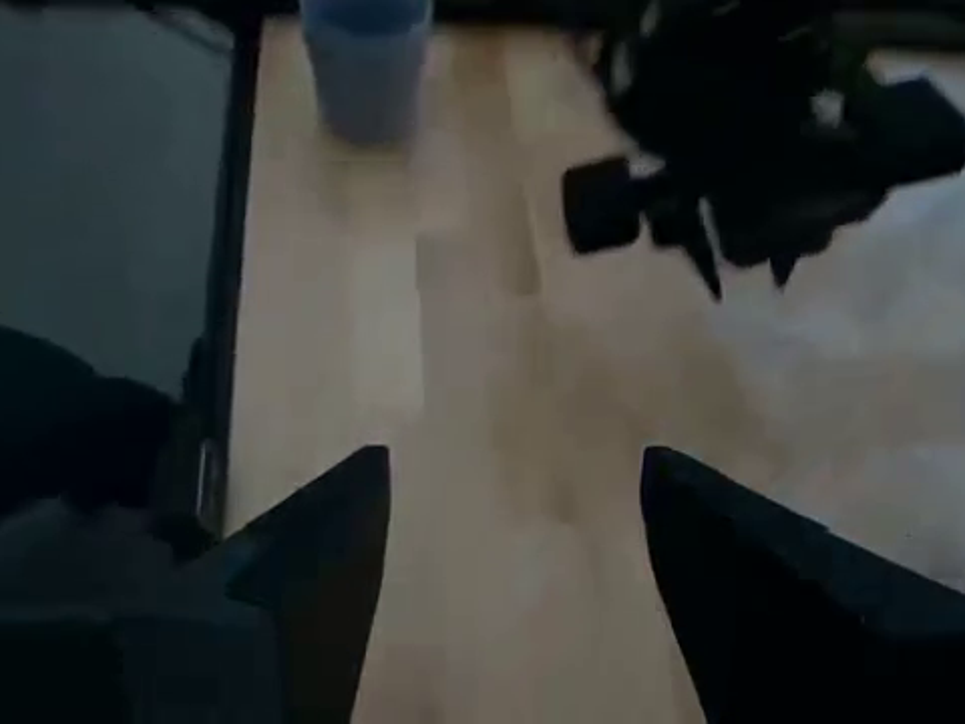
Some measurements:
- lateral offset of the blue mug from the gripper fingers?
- That's 2.6 inches left.
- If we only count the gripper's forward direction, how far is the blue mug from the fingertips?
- About 15.1 inches.
